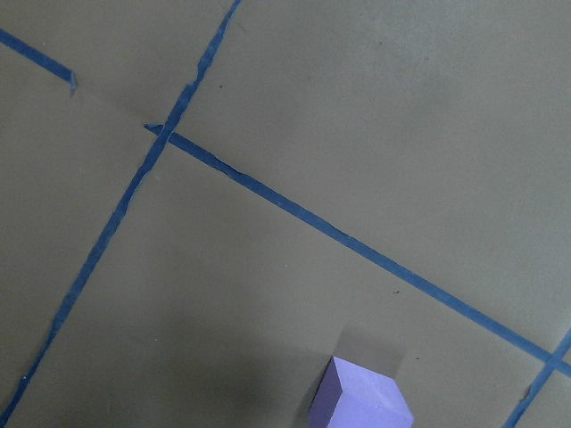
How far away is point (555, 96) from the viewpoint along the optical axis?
0.347m

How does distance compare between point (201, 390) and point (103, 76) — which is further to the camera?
point (201, 390)

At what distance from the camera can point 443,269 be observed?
0.362 m

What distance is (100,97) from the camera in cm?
34.2

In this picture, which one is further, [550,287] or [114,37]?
[550,287]

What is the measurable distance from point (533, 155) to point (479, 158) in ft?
0.155

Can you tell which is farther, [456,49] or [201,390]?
[201,390]

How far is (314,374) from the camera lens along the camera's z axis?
0.369m

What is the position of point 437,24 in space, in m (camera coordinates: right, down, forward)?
(0.124, -0.155, 0.340)

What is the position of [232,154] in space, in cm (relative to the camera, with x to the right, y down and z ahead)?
(-4.6, -4.9, 34.8)

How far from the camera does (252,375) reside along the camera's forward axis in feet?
1.208

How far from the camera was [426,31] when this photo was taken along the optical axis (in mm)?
340

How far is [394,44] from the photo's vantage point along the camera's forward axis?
341 millimetres

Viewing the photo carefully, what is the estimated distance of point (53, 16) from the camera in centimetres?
33.5

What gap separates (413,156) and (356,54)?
0.097 meters

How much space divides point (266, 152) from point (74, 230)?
0.581ft

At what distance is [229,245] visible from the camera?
356 mm

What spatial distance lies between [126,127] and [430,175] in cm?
26.0

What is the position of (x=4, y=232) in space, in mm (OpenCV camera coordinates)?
(-242, 17, 352)

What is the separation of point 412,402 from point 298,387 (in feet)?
0.344

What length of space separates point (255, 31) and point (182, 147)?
0.370 feet
